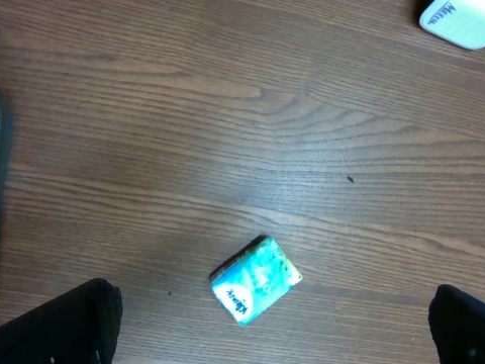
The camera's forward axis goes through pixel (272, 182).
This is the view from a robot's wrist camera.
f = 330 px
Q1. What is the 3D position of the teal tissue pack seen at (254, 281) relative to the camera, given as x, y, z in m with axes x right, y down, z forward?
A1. [-0.017, 0.093, 0.310]

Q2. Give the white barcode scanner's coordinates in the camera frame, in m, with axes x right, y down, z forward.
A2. [0.208, -0.171, 0.343]

